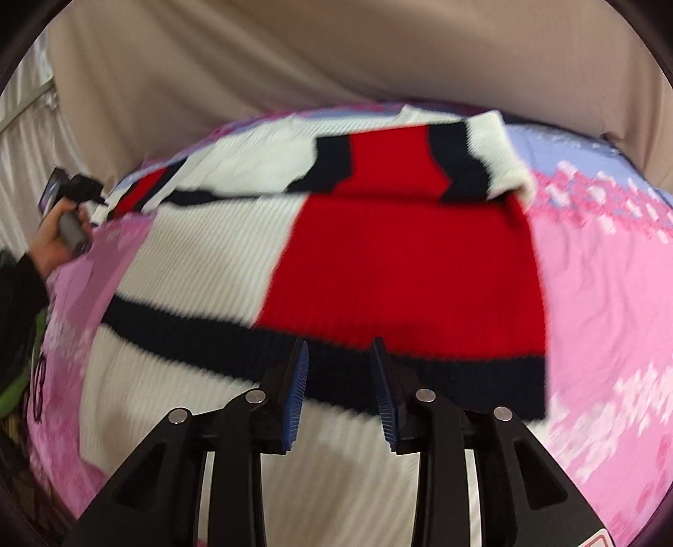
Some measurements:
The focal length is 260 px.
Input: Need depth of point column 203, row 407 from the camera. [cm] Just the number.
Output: 16
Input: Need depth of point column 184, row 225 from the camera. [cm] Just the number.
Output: 28
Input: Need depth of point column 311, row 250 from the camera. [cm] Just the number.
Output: 22
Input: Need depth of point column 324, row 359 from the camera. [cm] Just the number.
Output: 17
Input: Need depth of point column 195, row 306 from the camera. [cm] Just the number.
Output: 21
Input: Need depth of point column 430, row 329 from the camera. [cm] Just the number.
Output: 16
